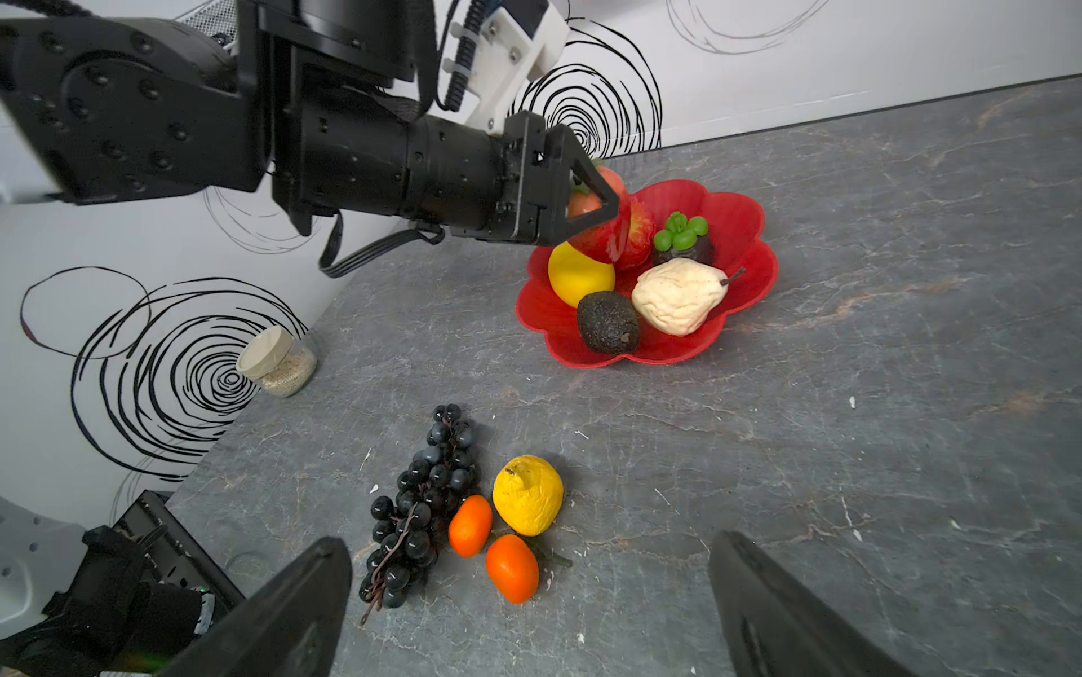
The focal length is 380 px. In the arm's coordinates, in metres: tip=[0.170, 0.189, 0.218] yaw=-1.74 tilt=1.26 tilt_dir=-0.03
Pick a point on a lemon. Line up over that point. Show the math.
Lemon: at (527, 492)
Spot straight below the gripper: (667, 652)
Gap right in the image ≈ -0.072 m
Gap up in the image ≈ 0.089 m
Image right, in the arm's axes = (cos(yaw), sin(yaw)) = (cos(-1.74), sin(-1.74)) = (-0.168, -0.986)
Image up, in the arm's axes = (-sin(yaw), cos(yaw)) = (0.986, -0.168)
Move = gap right × image right + gap up × image up = -0.072 × (-0.168, -0.986) + 0.089 × (0.986, -0.168) = (0.100, 0.056) m
New position = tip + move = (0.170, 0.189) + (0.100, 0.056) = (0.270, 0.245) m
Length of the move = √(0.100² + 0.056²) = 0.115 m
Lined up before moving (within 0.02 m)? 0.115 ≥ 0.02, so no
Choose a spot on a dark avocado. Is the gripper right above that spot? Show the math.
Dark avocado: at (606, 313)
Spot straight below the gripper: (667, 652)
Gap right in the image ≈ 0.014 m (measured in the arm's xy plane; from this camera angle, the point appears left of the landing spot)
Gap up in the image ≈ 0.221 m
Image right, in the arm's axes = (cos(yaw), sin(yaw)) = (cos(-1.74), sin(-1.74)) = (-0.168, -0.986)
Image up, in the arm's axes = (-sin(yaw), cos(yaw)) = (0.986, -0.168)
Move = gap right × image right + gap up × image up = 0.014 × (-0.168, -0.986) + 0.221 × (0.986, -0.168) = (0.216, -0.051) m
New position = tip + move = (0.170, 0.189) + (0.216, -0.051) = (0.386, 0.138) m
Length of the move = √(0.216² + (-0.051)²) = 0.222 m
Lined up (within 0.02 m)? 0.222 ≥ 0.02, so no
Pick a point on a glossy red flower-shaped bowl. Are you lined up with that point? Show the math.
Glossy red flower-shaped bowl: at (734, 215)
Spot straight below the gripper: (667, 652)
Gap right in the image ≈ 0.156 m
Gap up in the image ≈ 0.317 m
Image right, in the arm's axes = (cos(yaw), sin(yaw)) = (cos(-1.74), sin(-1.74)) = (-0.168, -0.986)
Image up, in the arm's axes = (-sin(yaw), cos(yaw)) = (0.986, -0.168)
Move = gap right × image right + gap up × image up = 0.156 × (-0.168, -0.986) + 0.317 × (0.986, -0.168) = (0.286, -0.207) m
New position = tip + move = (0.170, 0.189) + (0.286, -0.207) = (0.456, -0.018) m
Length of the move = √(0.286² + (-0.207)²) = 0.353 m
Lined up (within 0.02 m)? 0.353 ≥ 0.02, so no
